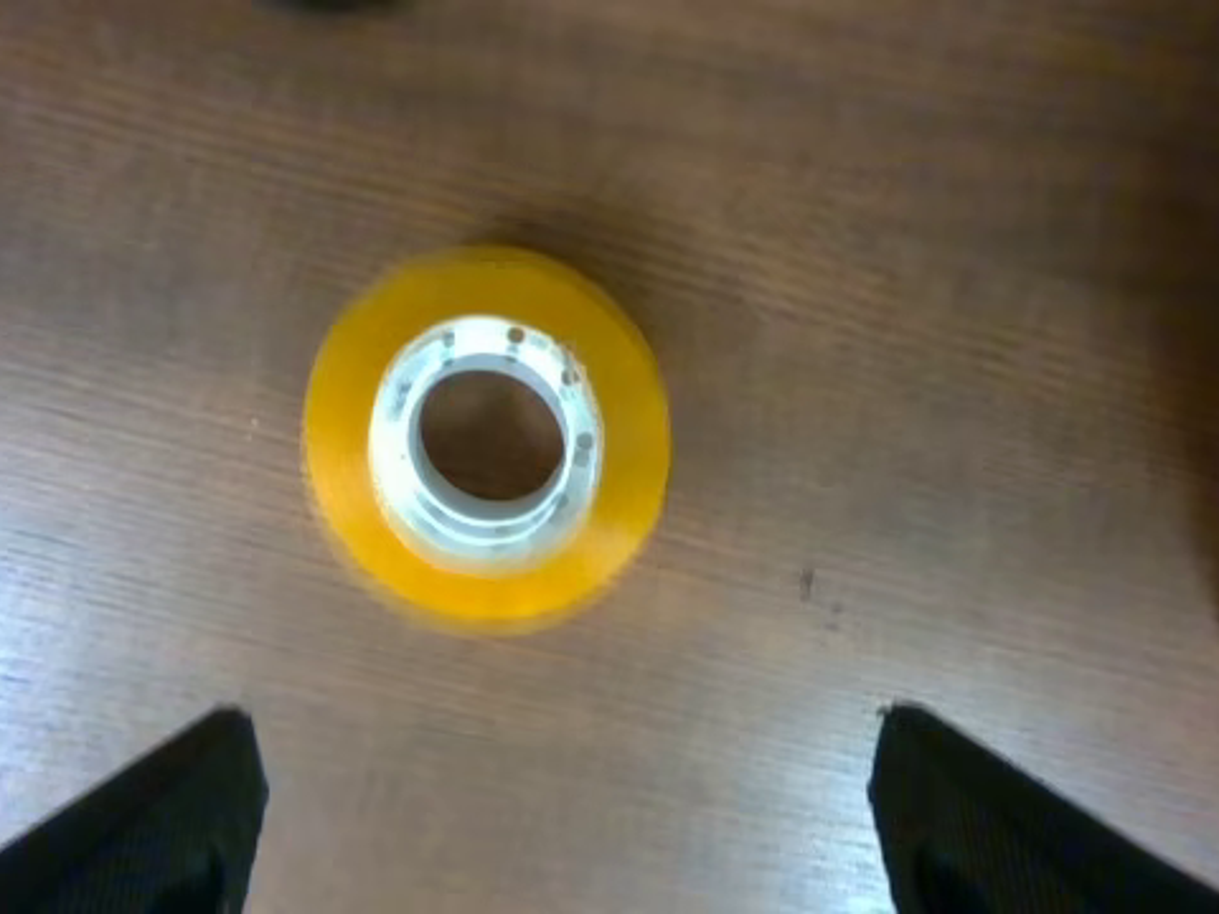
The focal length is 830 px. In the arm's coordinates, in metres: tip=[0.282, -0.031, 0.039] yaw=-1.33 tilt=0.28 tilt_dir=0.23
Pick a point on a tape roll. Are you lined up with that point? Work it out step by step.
Tape roll: pixel (483, 562)
Spot straight below the gripper: (572, 595)
Offset right in the image: about -0.013 m
Offset up in the image: about 0.013 m
Image right, in the arm's axes = (cos(yaw), sin(yaw)) = (cos(-1.33), sin(-1.33)) = (0.238, -0.971)
Image up, in the arm's axes = (-sin(yaw), cos(yaw)) = (0.971, 0.238)
Move = offset right * image right + offset up * image up = -0.013 * (0.238, -0.971) + 0.013 * (0.971, 0.238) = (0.010, 0.016) m
Goal = tip + move = (0.282, -0.031) + (0.010, 0.016) = (0.292, -0.015) m
Distance to move = sqrt(0.010^2 + 0.016^2) = 0.019 m
Lined up (within 0.02 m)? 0.019 < 0.02, so yes
